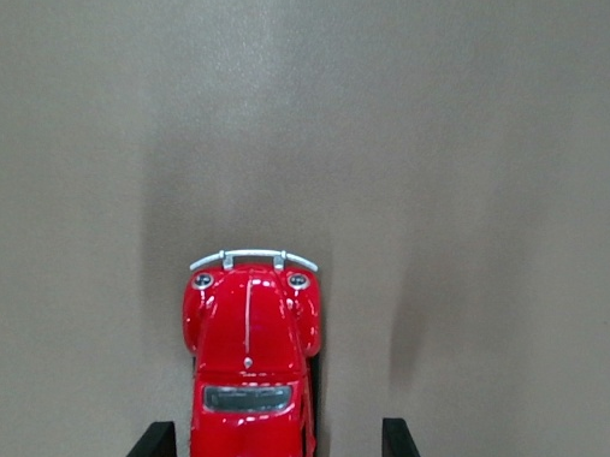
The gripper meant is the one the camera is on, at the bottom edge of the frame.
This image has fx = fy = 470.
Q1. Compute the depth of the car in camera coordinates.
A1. 14.2 cm

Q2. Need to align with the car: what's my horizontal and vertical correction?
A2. left by 0.7 cm and up by 5.3 cm

